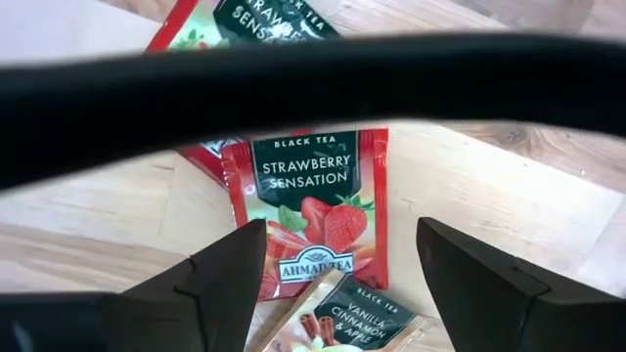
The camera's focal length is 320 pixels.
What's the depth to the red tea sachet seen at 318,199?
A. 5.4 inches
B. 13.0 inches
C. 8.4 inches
A

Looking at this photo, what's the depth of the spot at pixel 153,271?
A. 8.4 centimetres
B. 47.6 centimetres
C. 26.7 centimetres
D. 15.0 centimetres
D

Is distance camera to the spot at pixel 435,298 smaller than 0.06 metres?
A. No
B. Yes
A

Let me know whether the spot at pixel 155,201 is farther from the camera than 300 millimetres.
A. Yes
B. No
B

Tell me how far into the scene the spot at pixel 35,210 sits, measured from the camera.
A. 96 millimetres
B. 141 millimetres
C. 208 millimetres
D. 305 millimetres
B

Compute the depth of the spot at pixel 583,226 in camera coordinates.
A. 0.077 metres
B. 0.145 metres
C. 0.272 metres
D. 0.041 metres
B

